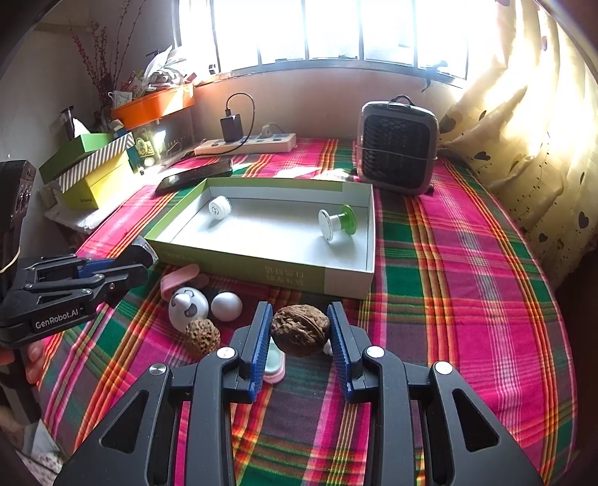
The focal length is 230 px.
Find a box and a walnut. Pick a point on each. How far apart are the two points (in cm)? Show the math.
Box: at (344, 279), depth: about 17.6 cm
Walnut: at (299, 329), depth: about 10.2 cm
Offset in the image plane: about 3.8 cm
Depth offset = 17.6 - 10.2 = 7.4 cm
Total distance = sqrt(offset in the image plane^2 + depth offset^2) = sqrt(3.8^2 + 7.4^2) = 8.3 cm
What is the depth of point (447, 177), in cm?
37.3
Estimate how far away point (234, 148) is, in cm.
48.9
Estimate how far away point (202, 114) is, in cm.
61.0
